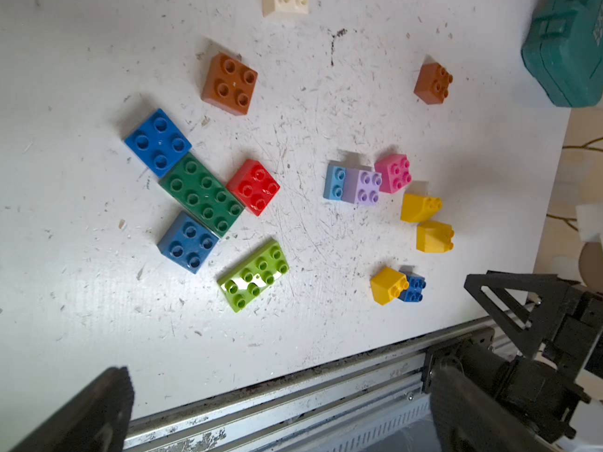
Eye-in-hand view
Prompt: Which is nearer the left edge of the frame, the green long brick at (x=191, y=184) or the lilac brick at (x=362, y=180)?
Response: the green long brick

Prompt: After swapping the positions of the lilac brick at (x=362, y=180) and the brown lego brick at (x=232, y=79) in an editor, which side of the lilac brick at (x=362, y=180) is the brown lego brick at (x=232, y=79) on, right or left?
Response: right

